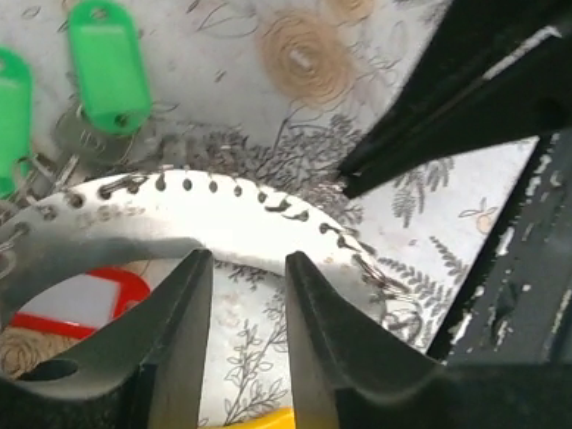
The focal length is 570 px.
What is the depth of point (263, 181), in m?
0.204
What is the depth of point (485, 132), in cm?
13.5
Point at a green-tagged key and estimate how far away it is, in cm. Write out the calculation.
Location: (103, 38)
Edges: (77, 72), (142, 58)
Apparent size = √((142 - 77)² + (72 - 58)²) = 66 px
Real size ≈ 2.1 cm
Distance = focal length · real size / apparent size = 570 · 2.1 / 66 = 18.1 cm
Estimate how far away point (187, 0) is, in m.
0.208
